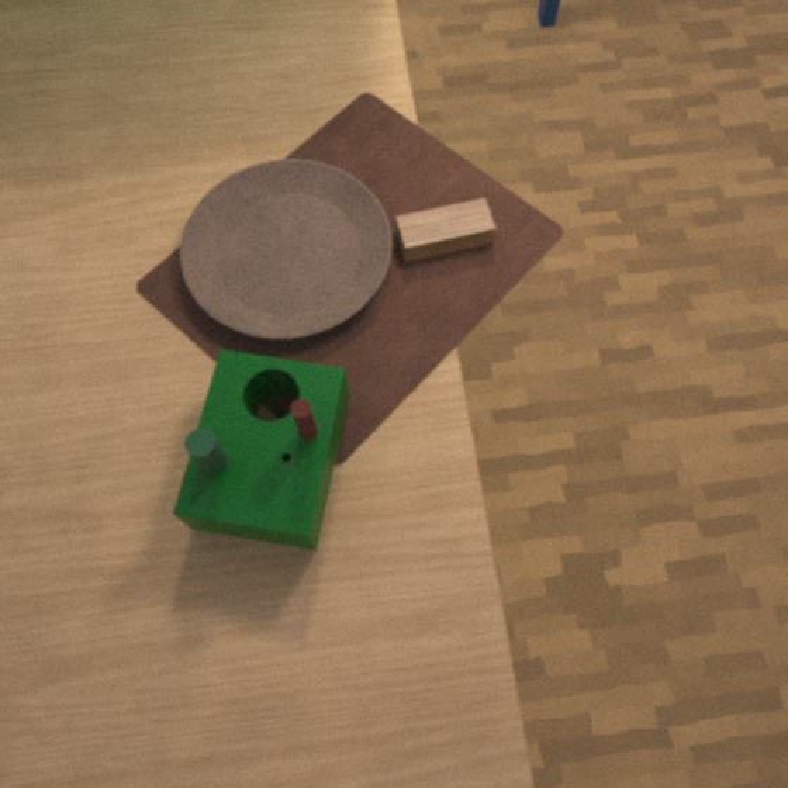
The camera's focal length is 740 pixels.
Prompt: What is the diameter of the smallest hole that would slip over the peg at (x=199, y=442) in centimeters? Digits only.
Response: 2.5

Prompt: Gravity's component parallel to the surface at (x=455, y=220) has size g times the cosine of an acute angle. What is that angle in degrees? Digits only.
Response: 90

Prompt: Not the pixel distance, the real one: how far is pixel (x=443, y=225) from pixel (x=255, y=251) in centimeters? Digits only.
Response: 20.6

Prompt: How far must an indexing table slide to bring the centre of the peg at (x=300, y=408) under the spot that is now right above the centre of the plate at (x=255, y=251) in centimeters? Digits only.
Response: 23.1

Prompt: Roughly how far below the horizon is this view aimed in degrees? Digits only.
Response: 68

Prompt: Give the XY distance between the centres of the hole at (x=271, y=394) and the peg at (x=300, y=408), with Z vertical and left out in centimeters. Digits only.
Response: 5.1

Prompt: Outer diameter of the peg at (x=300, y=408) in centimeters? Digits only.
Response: 1.7

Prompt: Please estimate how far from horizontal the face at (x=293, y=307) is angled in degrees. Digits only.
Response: 1

